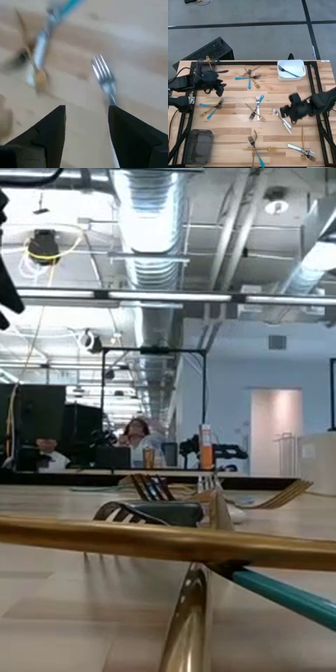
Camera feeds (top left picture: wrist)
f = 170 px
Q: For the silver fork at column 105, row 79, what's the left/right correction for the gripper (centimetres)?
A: right 4.0 centimetres
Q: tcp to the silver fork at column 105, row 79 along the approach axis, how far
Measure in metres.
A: 0.150 metres
